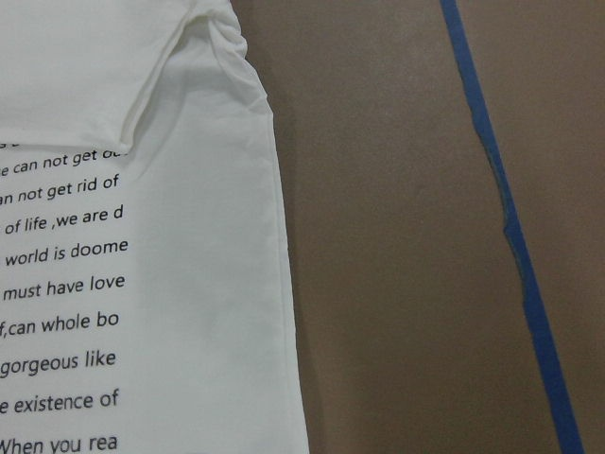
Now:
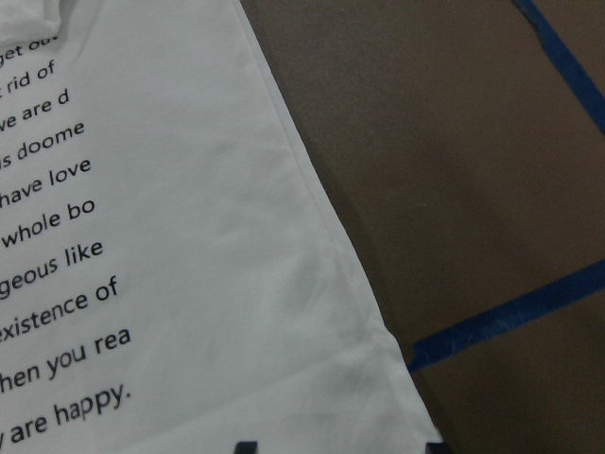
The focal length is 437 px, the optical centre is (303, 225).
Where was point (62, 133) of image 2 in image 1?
[110, 245]
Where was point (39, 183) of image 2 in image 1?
[81, 284]
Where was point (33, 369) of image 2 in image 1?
[39, 444]
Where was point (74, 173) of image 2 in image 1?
[110, 285]
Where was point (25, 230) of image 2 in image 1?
[61, 321]
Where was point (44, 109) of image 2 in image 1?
[101, 217]
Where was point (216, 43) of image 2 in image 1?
[252, 205]
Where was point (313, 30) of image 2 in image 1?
[333, 219]
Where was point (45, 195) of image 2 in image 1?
[83, 297]
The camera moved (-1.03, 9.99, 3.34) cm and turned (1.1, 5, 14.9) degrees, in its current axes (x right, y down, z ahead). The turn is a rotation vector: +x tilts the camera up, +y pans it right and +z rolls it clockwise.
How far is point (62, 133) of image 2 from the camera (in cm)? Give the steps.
Match in image 1: (110, 245)
Lens distortion: small
Corrected for the turn = (110, 245) rotated by (-1.1, -5, -14.9) degrees = (76, 311)
Parallax in y = 311 - 133 = 178 px
Pixels from centre = 311 - 225 = 86 px
Depth = (focal length · move down - pixels from centre · move ahead) / parallax = (437 · 9.99 - 86 · 3.34) / 178 = (4365.63 - 287.24) / 178 = 4078.39 / 178 = 22.9 cm
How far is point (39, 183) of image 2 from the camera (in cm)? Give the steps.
Match in image 1: (81, 284)
Lens distortion: small
Corrected for the turn = (81, 284) rotated by (-1.1, -5, -14.9) degrees = (56, 359)
Parallax in y = 359 - 183 = 176 px
Pixels from centre = 359 - 225 = 134 px
Depth = (focal length · move down - pixels from centre · move ahead) / parallax = (437 · 9.99 - 134 · 3.34) / 176 = (4365.63 - 447.56) / 176 = 3918.07 / 176 = 22.3 cm
